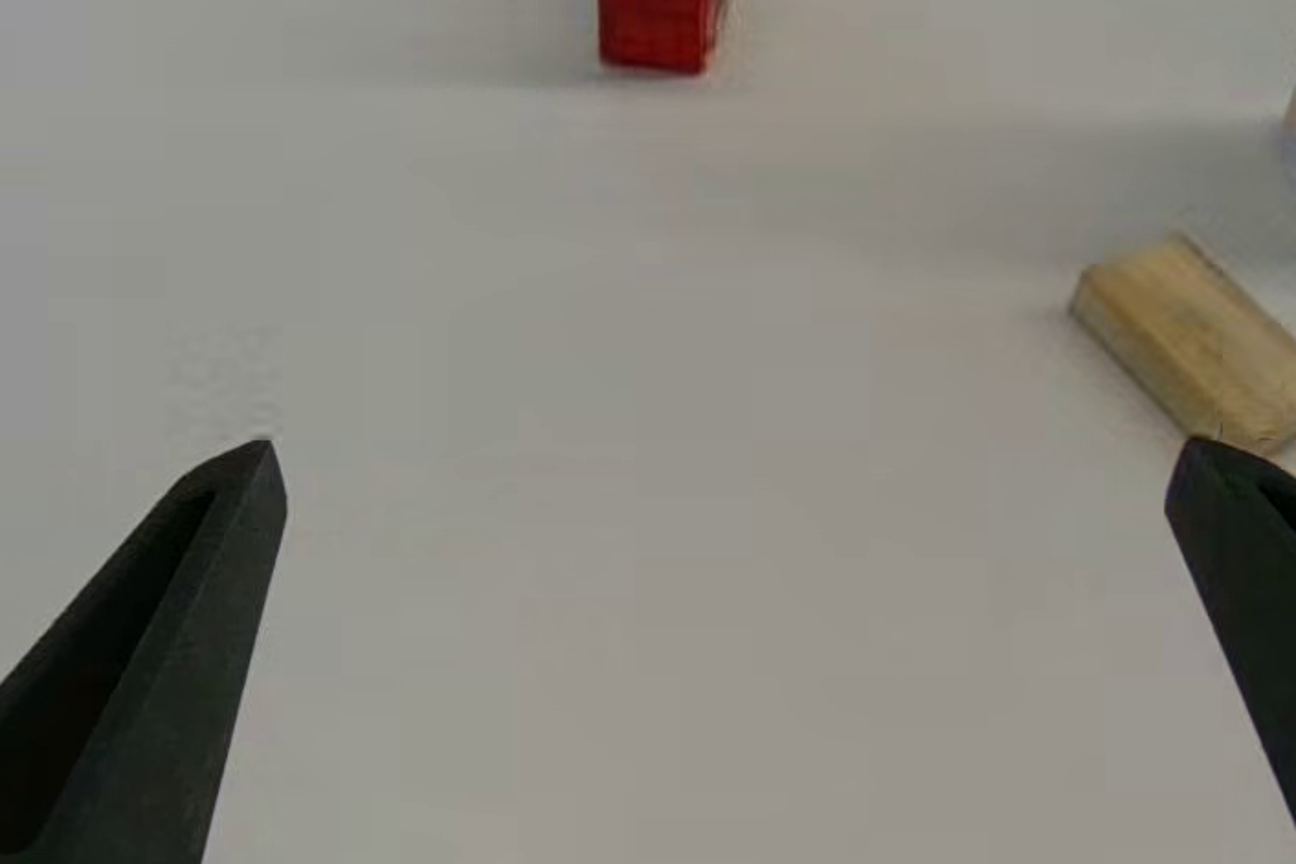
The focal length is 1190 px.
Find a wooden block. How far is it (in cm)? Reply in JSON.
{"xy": [1170, 314], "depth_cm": 28.1}
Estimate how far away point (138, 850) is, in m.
0.082
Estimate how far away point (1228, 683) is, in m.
0.243
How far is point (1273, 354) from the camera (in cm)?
27.3
